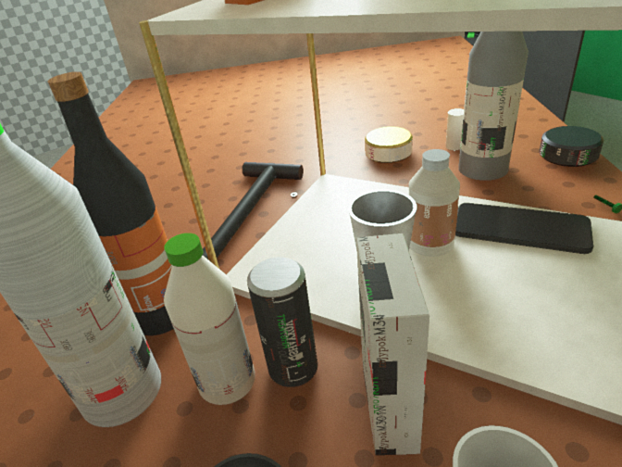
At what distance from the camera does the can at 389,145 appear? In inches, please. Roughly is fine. 32
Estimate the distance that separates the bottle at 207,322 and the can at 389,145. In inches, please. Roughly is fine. 21
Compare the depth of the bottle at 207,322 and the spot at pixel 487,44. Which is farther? spot at pixel 487,44
